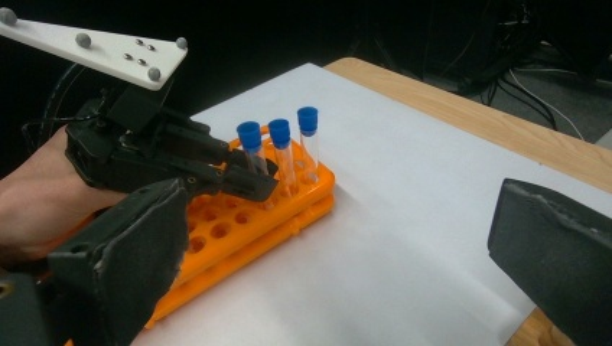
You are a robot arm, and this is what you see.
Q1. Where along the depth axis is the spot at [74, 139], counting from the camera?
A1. Approx. 0.184 meters

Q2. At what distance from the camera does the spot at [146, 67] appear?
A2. Approx. 0.176 meters

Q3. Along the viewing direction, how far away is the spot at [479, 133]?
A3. Approx. 0.407 meters

